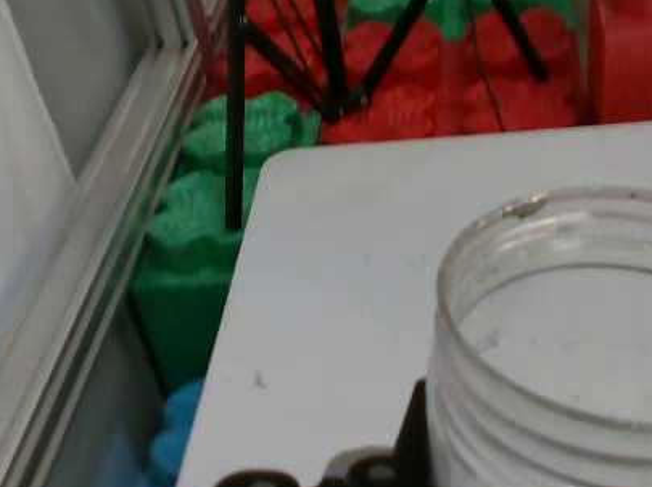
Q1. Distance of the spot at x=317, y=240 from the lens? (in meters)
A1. 0.791 meters

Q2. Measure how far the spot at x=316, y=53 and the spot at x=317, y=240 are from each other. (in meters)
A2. 0.423 meters

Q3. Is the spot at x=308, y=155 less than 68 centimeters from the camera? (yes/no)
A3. no

